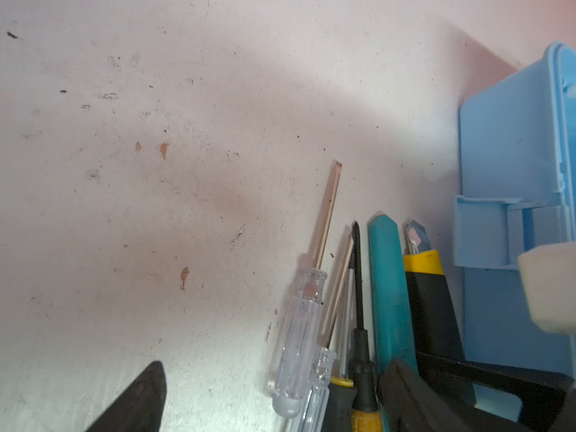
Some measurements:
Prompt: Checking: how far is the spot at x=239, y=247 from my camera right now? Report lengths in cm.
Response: 16.1 cm.

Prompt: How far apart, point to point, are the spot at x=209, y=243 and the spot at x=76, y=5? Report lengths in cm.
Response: 13.0 cm.

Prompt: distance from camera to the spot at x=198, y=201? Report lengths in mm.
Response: 153 mm.

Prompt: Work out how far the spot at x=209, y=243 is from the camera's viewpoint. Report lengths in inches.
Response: 6.1 in.

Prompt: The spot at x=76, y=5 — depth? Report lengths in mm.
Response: 137 mm.

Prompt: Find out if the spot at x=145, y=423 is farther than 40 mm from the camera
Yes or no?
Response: Yes.

